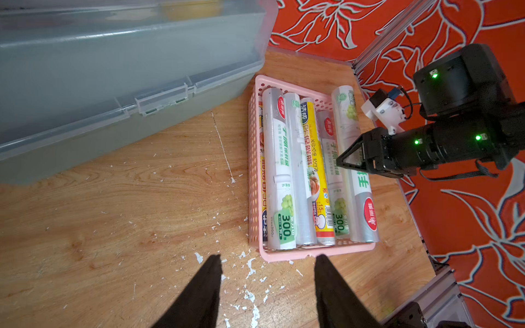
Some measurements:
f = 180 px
The distance separating the pink basket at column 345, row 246 from the fingertips is 308 mm.
